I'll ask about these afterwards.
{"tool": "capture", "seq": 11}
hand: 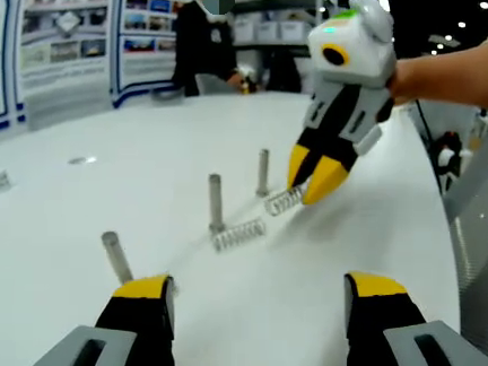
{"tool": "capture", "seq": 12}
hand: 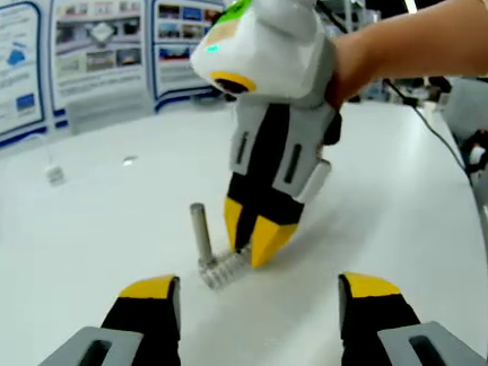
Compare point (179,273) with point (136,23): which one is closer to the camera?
Point (179,273).
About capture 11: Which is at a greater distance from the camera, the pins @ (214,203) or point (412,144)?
Point (412,144).
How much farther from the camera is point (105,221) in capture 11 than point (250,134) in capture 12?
5.5 cm.
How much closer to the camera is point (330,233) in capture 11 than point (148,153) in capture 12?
26.5 cm.
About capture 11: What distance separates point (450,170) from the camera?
72.6 cm.
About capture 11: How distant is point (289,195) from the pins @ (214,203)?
7.0 cm.
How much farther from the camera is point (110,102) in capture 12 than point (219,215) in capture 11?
68.5 cm.
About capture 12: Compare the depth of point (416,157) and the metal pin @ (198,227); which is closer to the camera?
The metal pin @ (198,227).
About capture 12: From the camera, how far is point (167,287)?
9.7 cm.
